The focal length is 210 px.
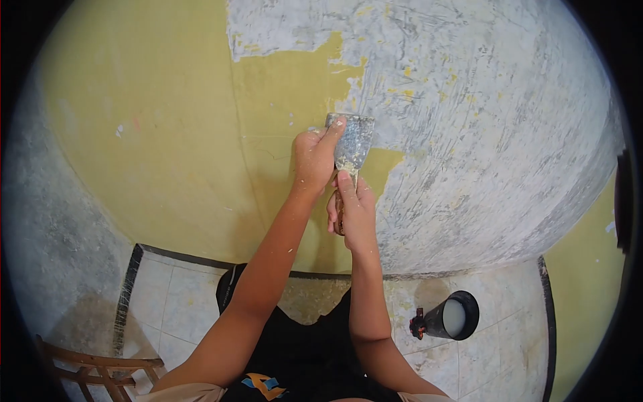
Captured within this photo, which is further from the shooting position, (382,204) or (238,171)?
(382,204)

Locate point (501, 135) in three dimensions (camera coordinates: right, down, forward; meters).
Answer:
(0.388, -0.139, 0.282)

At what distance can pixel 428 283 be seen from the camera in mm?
946

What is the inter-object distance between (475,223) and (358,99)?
58.0 centimetres

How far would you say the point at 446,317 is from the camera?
2.032 ft

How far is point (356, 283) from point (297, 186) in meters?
0.204

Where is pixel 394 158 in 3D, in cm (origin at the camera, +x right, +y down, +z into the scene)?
(14.9, -8.3, 37.3)

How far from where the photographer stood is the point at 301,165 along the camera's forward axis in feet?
0.987

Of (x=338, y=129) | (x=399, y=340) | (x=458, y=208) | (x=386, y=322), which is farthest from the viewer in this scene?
(x=399, y=340)

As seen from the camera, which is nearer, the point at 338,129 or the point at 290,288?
the point at 338,129

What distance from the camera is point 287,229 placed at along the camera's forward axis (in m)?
0.314

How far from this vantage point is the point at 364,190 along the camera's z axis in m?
0.320

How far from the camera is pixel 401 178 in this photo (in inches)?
16.24

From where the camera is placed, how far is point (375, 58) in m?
0.232

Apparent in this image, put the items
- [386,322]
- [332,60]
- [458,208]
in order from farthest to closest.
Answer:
[458,208] > [386,322] > [332,60]

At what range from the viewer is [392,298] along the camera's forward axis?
0.904 meters

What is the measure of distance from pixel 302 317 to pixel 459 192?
0.813m

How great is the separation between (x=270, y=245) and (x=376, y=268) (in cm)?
17.8

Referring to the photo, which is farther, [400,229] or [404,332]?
[404,332]

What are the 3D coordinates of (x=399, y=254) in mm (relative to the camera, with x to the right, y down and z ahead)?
(304, 196, 705)

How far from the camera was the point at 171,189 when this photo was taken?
1.550ft

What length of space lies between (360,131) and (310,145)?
8.5cm

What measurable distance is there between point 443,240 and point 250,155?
664 millimetres
